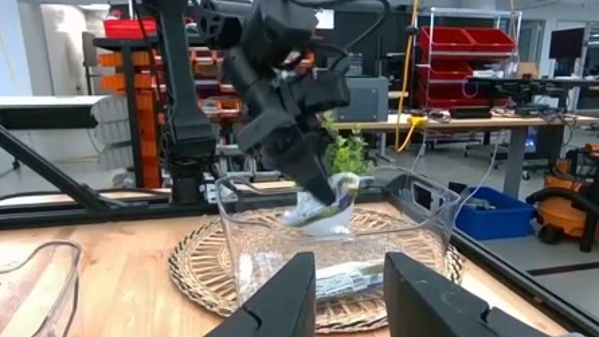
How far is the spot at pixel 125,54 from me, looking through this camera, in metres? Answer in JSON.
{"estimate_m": 2.69}
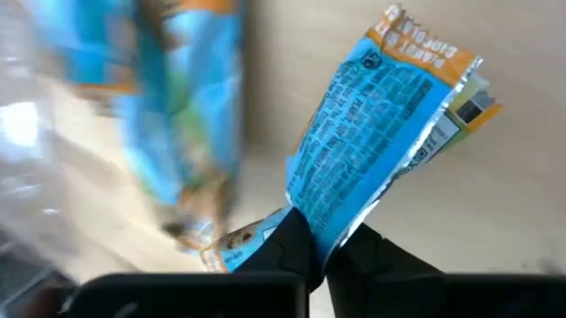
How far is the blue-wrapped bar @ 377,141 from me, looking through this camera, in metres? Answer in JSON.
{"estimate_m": 0.07}
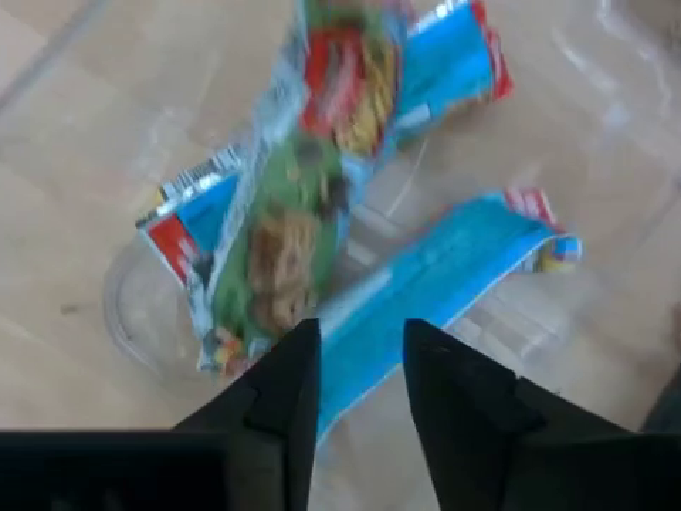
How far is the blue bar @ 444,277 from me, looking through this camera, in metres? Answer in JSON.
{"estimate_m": 0.14}
